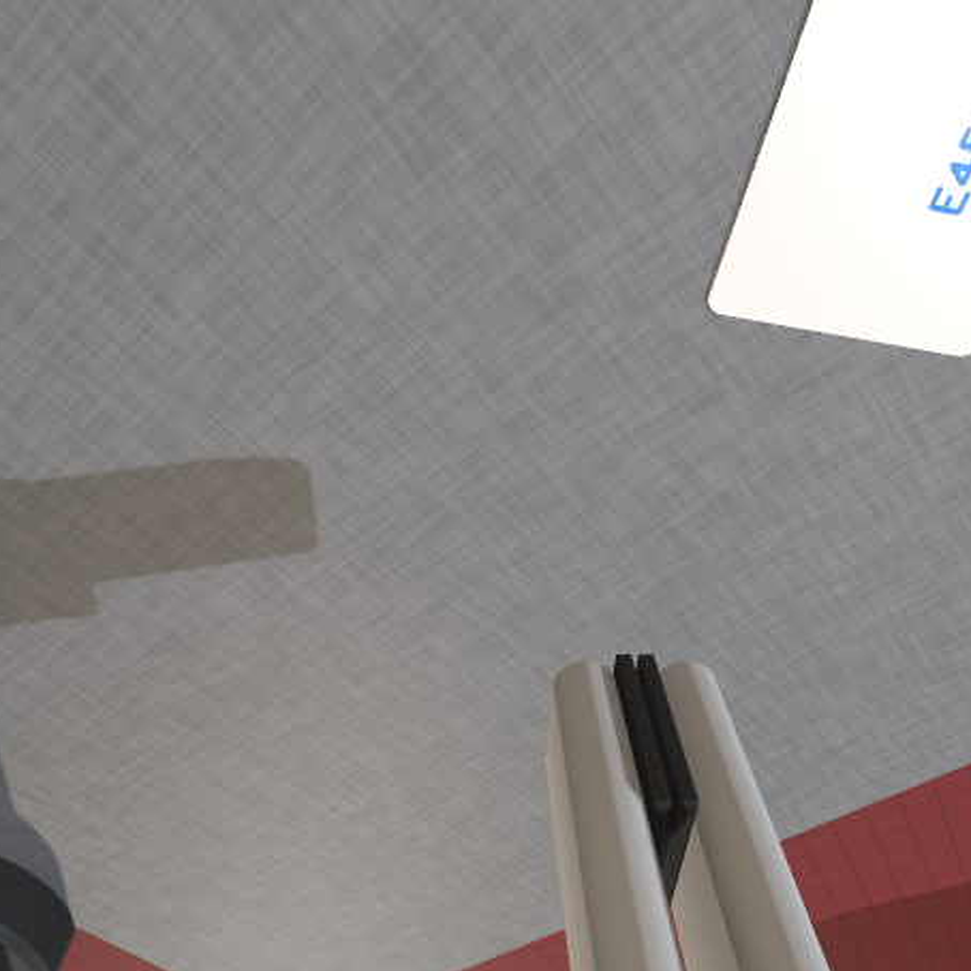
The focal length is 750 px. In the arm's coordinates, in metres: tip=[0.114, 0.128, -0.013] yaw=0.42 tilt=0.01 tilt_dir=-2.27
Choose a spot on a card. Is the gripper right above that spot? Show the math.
Card: pixel (922, 161)
Spot straight below the gripper: (568, 464)
Offset right in the image ≈ 0.054 m
Offset up in the image ≈ 0.059 m
Image right, in the arm's axes = (cos(yaw), sin(yaw)) = (cos(0.42), sin(0.42)) = (0.913, 0.408)
Image up, in the arm's axes = (-sin(yaw), cos(yaw)) = (-0.408, 0.913)
Move = offset right * image right + offset up * image up = 0.054 * (0.913, 0.408) + 0.059 * (-0.408, 0.913) = (0.025, 0.076) m
Goal = tip + move = (0.114, 0.128) + (0.025, 0.076) = (0.139, 0.204) m
Length of the move = sqrt(0.025^2 + 0.076^2) = 0.080 m
Lined up (within 0.02 m)? 0.080 >= 0.02, so no
